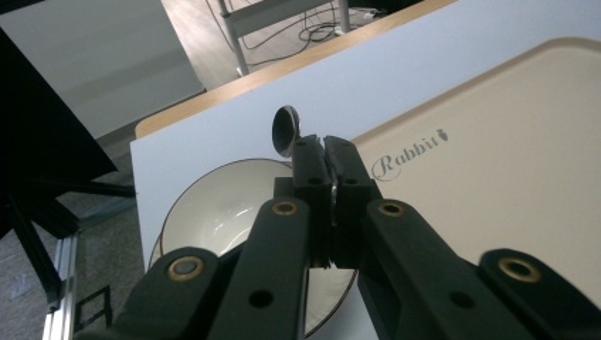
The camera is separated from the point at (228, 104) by 0.48 metres.
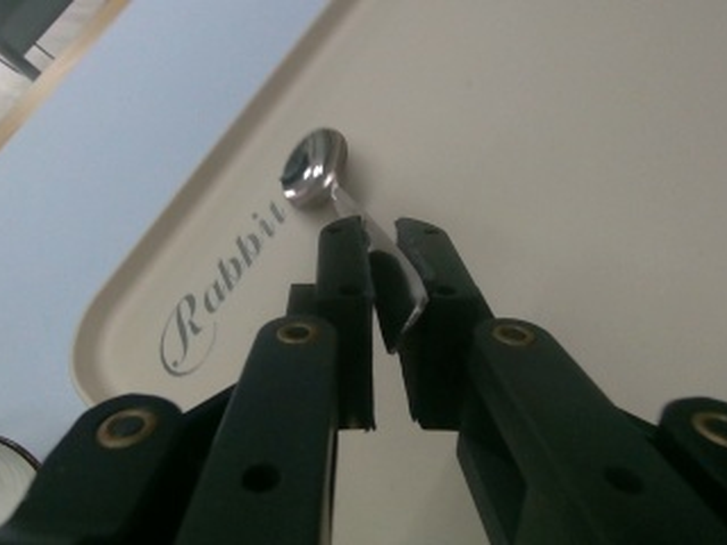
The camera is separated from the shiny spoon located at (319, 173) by 0.21 metres.
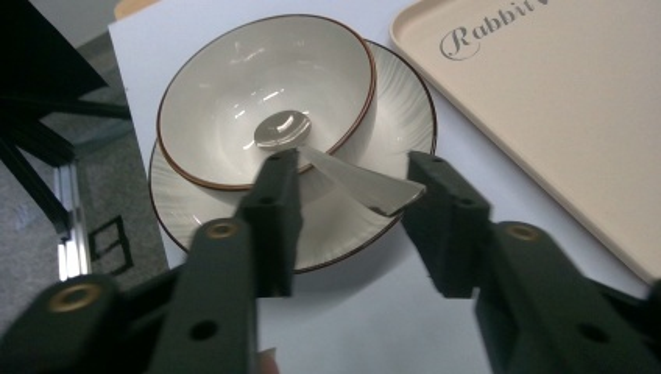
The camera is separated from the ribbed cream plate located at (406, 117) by 0.21 metres.
